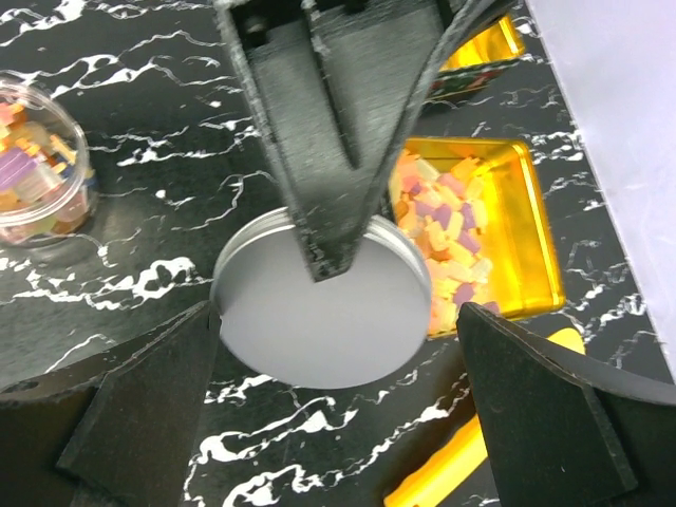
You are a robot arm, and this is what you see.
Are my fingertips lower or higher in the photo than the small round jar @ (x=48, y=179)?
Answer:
lower
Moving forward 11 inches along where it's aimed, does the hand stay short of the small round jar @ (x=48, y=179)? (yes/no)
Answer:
no
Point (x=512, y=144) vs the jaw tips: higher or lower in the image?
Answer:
higher
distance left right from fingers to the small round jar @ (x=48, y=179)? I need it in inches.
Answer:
7.0 to the left
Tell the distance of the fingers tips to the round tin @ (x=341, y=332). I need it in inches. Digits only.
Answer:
0.3
